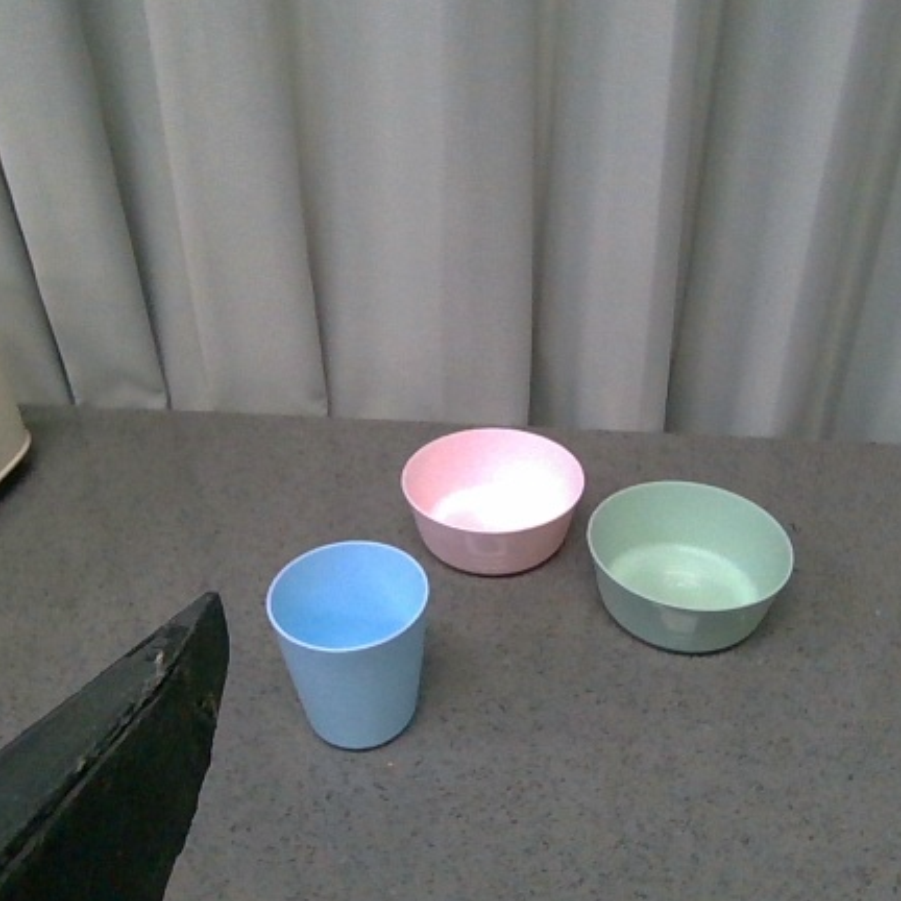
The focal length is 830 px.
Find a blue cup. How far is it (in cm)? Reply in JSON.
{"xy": [345, 601], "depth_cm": 43.1}
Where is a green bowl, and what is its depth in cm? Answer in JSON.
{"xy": [693, 564], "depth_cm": 53.4}
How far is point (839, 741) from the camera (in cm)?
42.0
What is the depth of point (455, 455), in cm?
59.3
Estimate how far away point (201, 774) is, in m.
0.09
